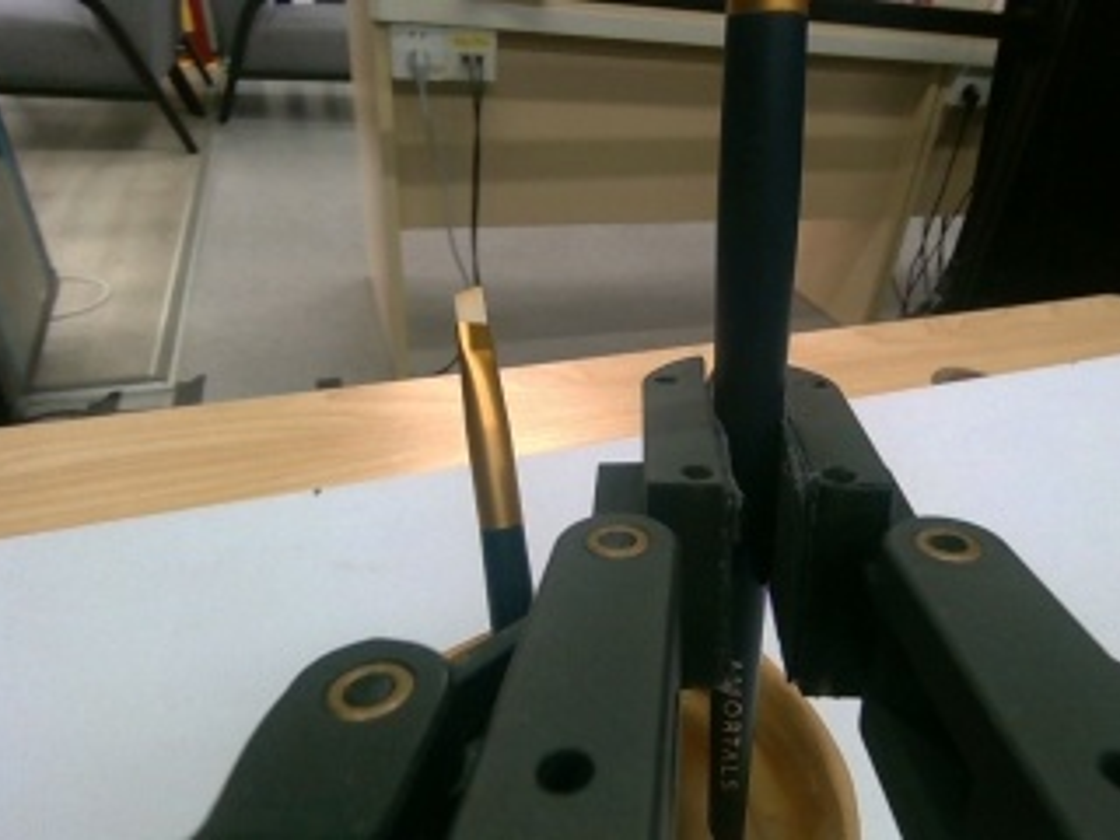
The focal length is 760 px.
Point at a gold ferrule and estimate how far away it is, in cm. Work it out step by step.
Pixel: (484, 414)
Edges: (473, 325), (501, 526)
Apparent size = sqrt((501 - 473)^2 + (526 - 325)^2) = 203 px
Actual size ≈ 3.4 cm
Depth = focal length * actual size / apparent size = 760 * 3.4 / 203 = 12.7 cm
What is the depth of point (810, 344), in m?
0.459
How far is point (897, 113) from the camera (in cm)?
166.3
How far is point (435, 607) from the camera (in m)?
0.234
